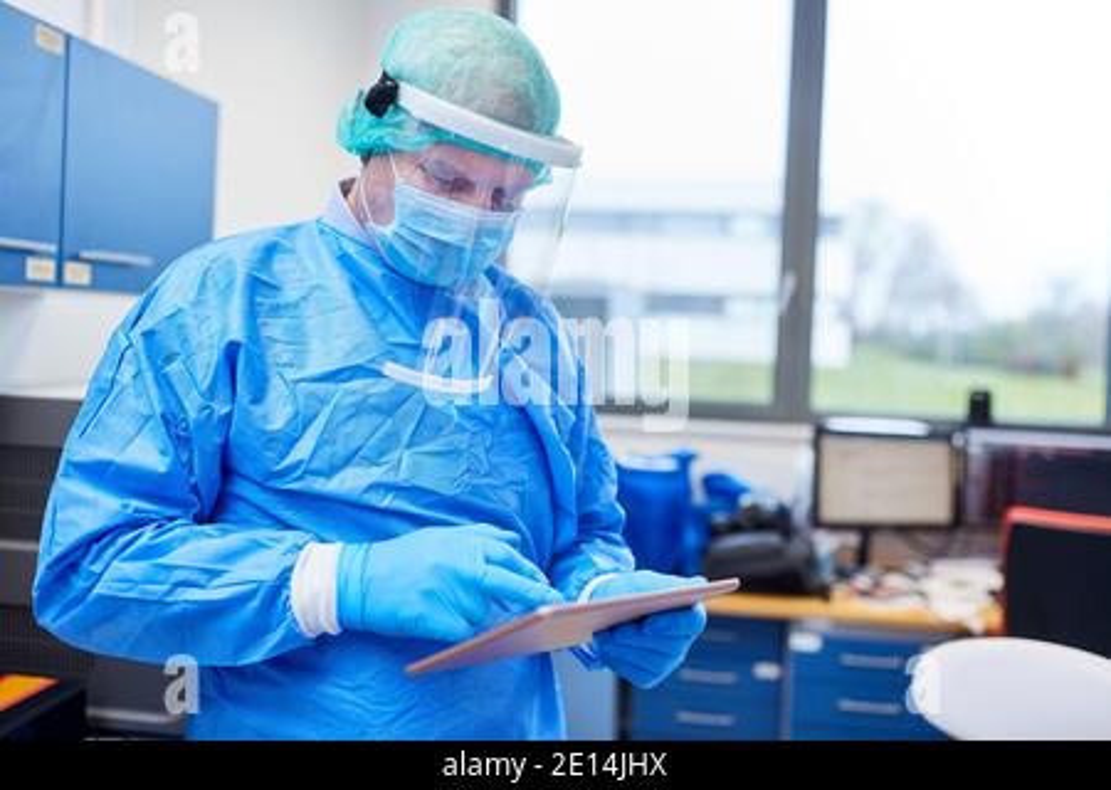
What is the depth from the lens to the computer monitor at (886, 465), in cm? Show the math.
Edges: (813, 472), (960, 472)
Real size across the line of sight: about 36.8 cm
Apparent size = 960 - 813 = 147 px
Focal length: about 860 px
Depth = focal length * real size / apparent size = 860 * 36.8 / 147 = 215.3 cm
